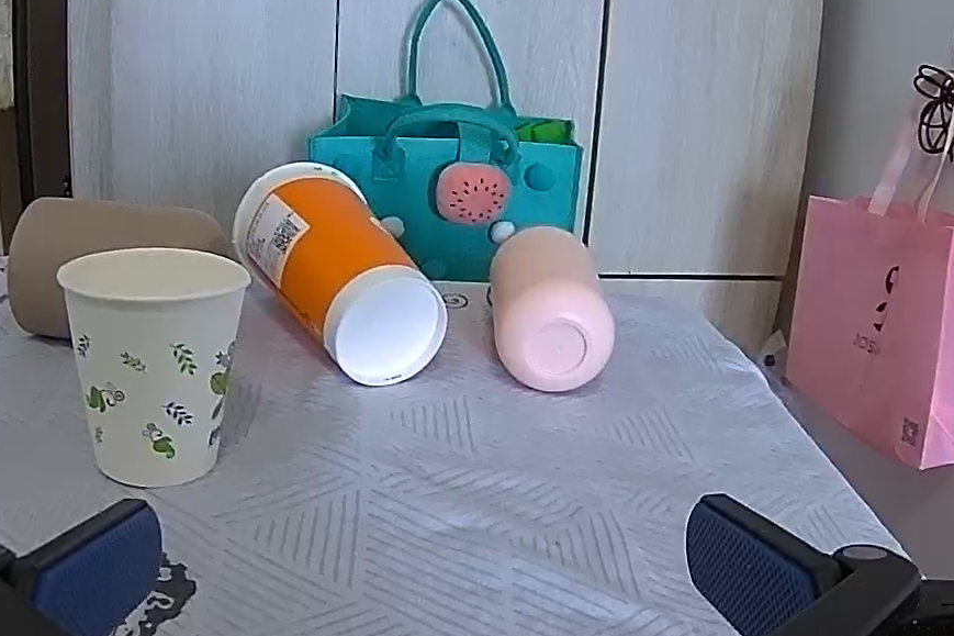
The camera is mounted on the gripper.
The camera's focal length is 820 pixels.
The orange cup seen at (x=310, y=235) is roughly 0.06 metres across.
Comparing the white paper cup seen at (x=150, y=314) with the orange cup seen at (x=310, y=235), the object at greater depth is the orange cup.
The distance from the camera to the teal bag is 0.84 metres.
